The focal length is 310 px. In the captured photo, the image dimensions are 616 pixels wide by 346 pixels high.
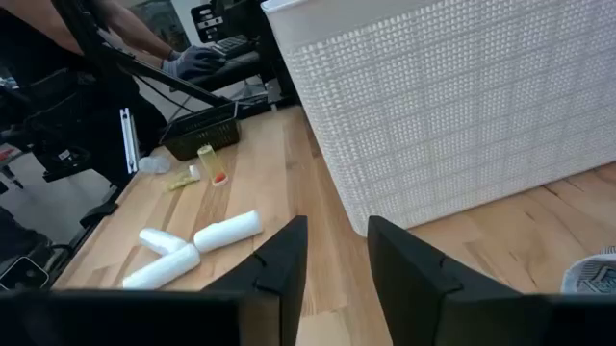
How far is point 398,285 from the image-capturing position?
77mm

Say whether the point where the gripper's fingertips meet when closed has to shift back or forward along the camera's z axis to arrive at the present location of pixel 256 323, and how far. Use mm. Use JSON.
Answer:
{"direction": "back", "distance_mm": 64}

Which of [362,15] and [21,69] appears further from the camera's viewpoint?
[21,69]

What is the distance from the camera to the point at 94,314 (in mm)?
35

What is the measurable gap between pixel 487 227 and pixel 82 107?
905mm

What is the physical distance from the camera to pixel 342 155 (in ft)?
0.804

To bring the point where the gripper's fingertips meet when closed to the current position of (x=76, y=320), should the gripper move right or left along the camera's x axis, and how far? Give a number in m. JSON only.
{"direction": "left", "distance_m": 0.037}

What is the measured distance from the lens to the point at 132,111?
2.324 ft

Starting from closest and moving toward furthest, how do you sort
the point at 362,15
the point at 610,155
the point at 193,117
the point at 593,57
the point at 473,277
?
the point at 473,277, the point at 362,15, the point at 593,57, the point at 610,155, the point at 193,117

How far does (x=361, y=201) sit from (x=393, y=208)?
0.033m

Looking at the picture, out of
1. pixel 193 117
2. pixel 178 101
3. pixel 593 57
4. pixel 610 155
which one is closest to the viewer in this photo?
pixel 593 57

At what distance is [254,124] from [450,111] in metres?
0.508

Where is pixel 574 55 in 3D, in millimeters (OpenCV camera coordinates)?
(191, -86, 222)

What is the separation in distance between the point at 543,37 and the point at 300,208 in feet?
0.912

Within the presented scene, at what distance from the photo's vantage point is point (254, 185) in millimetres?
463

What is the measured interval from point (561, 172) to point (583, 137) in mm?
37

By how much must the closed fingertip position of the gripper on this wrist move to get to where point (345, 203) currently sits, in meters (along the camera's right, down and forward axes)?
(0.024, 0.008, 0.178)

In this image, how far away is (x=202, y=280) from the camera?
0.328 m

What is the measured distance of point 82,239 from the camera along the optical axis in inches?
18.68

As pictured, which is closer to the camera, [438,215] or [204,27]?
[438,215]

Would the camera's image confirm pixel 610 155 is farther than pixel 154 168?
No

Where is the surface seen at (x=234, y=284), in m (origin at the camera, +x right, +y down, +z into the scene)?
(-0.015, 0.022, 0.062)

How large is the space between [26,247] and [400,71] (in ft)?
1.634

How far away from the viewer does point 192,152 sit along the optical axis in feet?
2.022

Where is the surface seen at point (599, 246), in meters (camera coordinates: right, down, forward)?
(0.222, 0.055, 0.236)

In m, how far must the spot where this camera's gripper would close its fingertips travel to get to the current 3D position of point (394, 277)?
0.033

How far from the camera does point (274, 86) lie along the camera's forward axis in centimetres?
79.7
